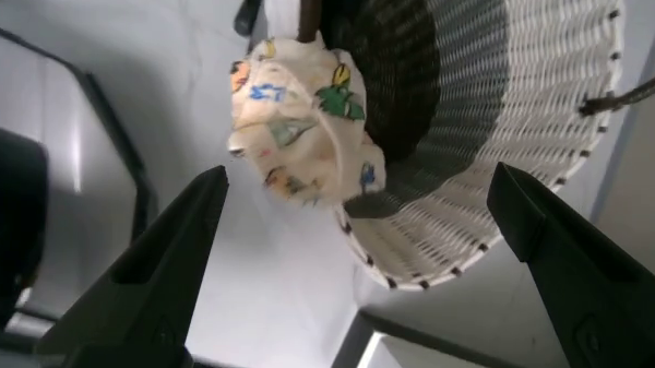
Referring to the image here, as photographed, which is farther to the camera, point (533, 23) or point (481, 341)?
point (481, 341)

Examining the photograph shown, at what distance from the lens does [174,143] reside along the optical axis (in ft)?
2.171

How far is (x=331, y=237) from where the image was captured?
767 millimetres

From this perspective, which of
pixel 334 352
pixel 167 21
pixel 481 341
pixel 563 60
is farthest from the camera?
pixel 481 341

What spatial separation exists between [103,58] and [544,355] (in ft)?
4.247

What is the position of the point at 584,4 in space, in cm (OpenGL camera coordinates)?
(26.5, 18.5, -35.5)

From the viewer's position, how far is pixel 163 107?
2.137 ft

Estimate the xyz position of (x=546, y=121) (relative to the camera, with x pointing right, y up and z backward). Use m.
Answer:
(0.246, 0.070, -0.390)

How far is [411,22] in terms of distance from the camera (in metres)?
0.628

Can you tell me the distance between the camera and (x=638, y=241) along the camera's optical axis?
864mm

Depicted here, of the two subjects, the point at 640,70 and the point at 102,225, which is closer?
the point at 102,225

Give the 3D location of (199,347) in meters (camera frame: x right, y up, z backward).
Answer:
(-0.264, -0.337, -0.724)

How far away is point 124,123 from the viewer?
2.096 ft

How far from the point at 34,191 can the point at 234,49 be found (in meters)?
0.413

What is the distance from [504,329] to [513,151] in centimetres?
72.8

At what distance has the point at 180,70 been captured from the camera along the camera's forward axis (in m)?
0.649

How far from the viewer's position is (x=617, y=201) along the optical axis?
3.043ft

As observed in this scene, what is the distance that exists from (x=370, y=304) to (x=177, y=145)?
0.539 metres

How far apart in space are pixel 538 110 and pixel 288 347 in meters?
0.671

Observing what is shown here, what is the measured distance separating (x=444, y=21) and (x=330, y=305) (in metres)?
0.609

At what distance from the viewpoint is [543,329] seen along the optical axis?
975mm

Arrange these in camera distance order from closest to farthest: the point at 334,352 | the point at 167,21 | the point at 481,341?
the point at 167,21, the point at 334,352, the point at 481,341

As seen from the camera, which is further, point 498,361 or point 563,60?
point 498,361
